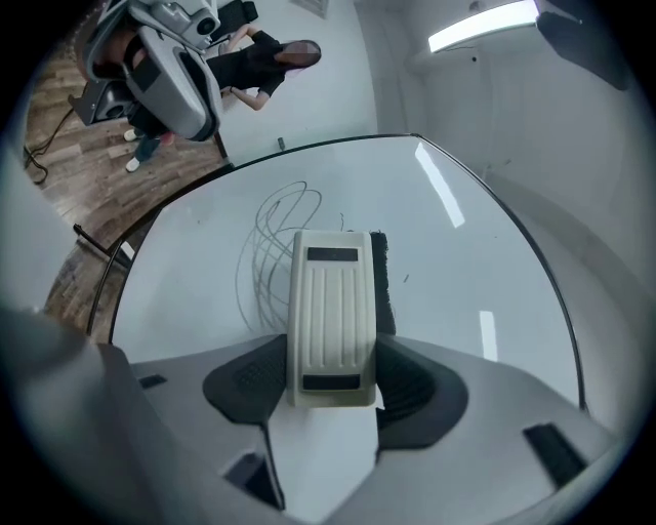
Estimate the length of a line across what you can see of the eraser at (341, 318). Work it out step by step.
Actual span ≈ 5.2 cm
Endpoints: (288, 318), (375, 318)
Apparent span = 375 - 288 = 87 px
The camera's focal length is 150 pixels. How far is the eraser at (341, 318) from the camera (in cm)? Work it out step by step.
Distance = focal length * actual span / apparent span = 150 * 5.2 / 87 = 9.0 cm
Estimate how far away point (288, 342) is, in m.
0.083
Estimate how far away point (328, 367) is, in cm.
7.9
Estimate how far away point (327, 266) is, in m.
0.096
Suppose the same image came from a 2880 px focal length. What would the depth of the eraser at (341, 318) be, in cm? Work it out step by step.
Distance = focal length * actual span / apparent span = 2880 * 5.2 / 87 = 172.1 cm
